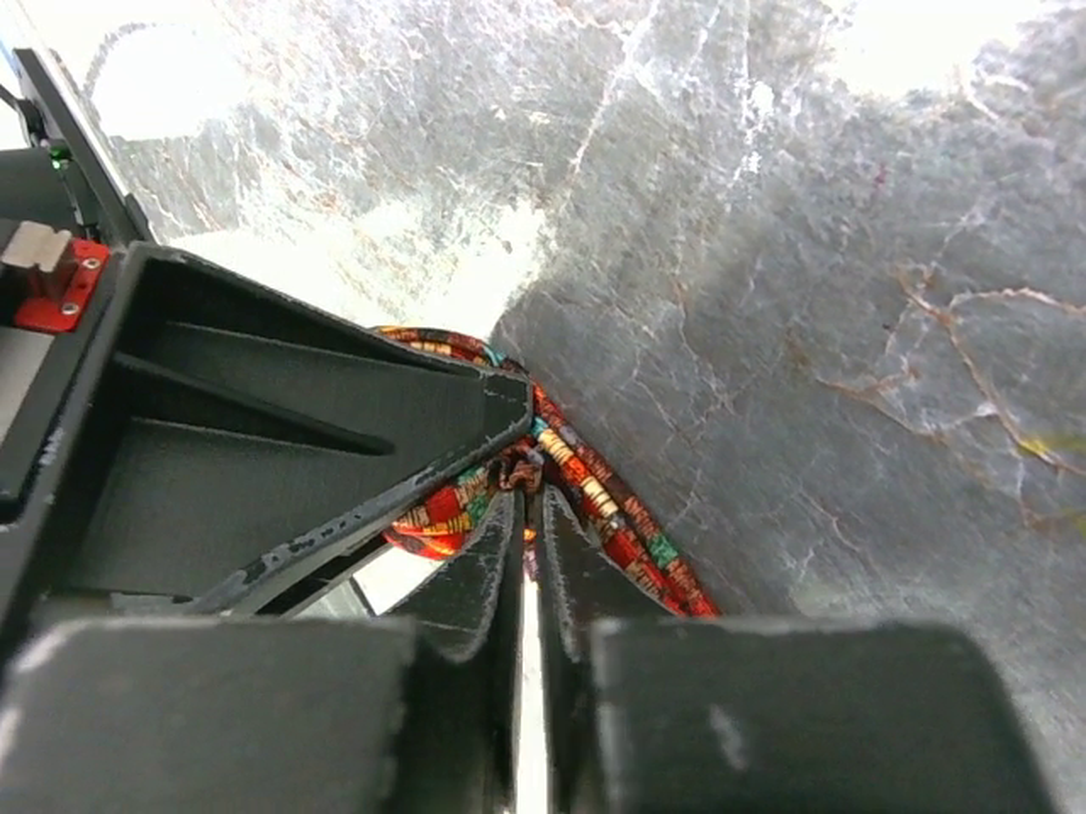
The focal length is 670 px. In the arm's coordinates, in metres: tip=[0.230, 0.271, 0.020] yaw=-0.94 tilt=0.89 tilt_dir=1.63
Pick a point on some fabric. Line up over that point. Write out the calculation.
Fabric: at (555, 457)
Where the gripper would land: (531, 500)
Error right in the image ~ 0.005 m
Error up in the image ~ 0.011 m
Image right, in the arm's axes = (cos(yaw), sin(yaw)) = (cos(-0.94), sin(-0.94)) = (0.590, -0.808)
Image up, in the arm's axes = (-sin(yaw), cos(yaw)) = (0.808, 0.590)
Move = error right * image right + error up * image up = 0.005 * (0.590, -0.808) + 0.011 * (0.808, 0.590) = (0.012, 0.002) m
Target = tip + move = (0.230, 0.271) + (0.012, 0.002) = (0.242, 0.273) m
Distance to move = sqrt(0.012**2 + 0.002**2) = 0.012 m
Already lined up (within 0.02 m)? 0.012 < 0.02, so yes
